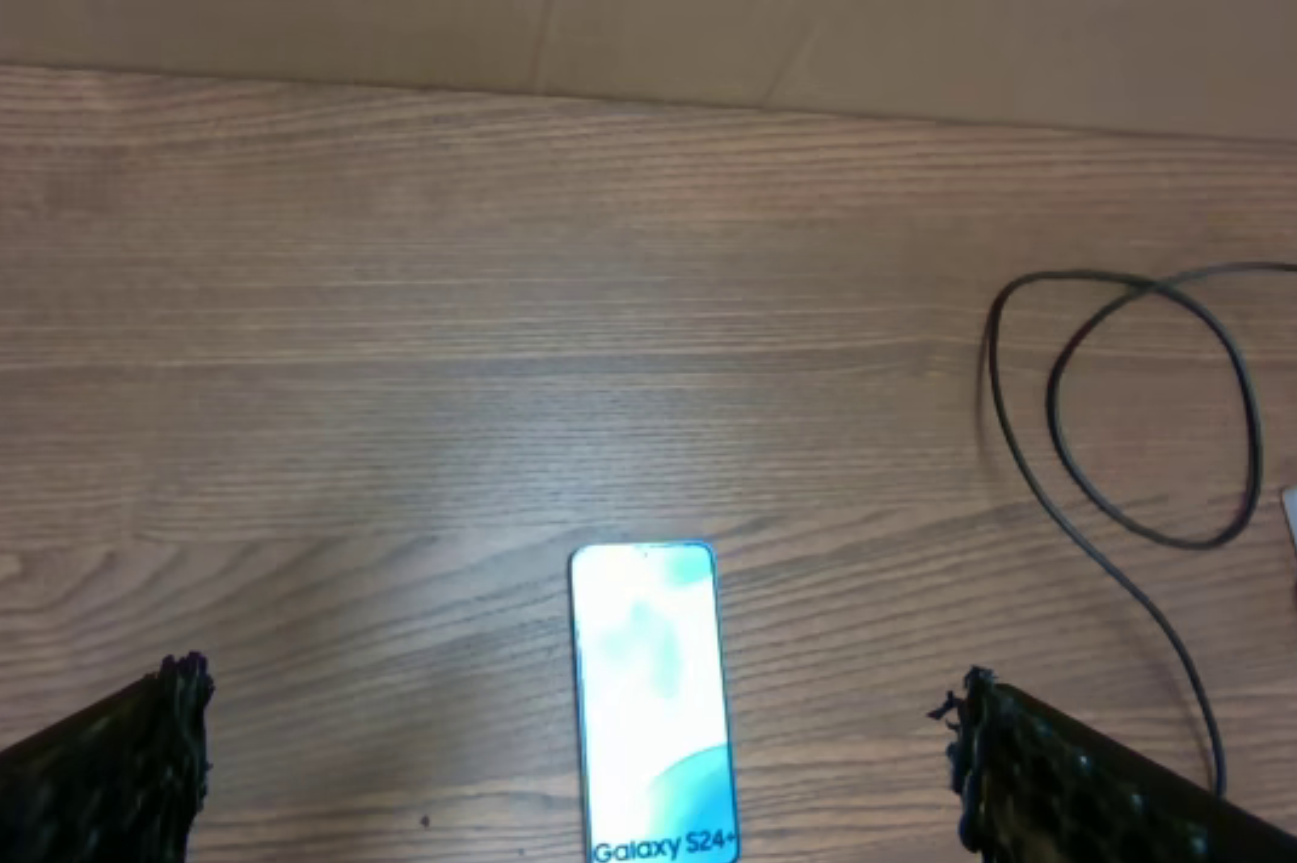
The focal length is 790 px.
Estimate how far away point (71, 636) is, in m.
0.35
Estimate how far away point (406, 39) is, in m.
0.41
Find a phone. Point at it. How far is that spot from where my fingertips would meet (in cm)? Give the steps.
Where the fingertips would meet: at (580, 716), depth ≈ 9.5 cm
Phone: at (660, 789), depth ≈ 37.8 cm
Ahead = object depth − fingertip depth = 37.8 − 9.5 = 28.3 cm
Right of the fingertips ≈ 3.5 cm
Down from the fingertips ≈ 13.5 cm
Straight-line distance = √(ahead² + right² + down²) = √(28.3² + 3.5² + 13.5²) = 31.5 cm
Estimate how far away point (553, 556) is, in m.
0.40
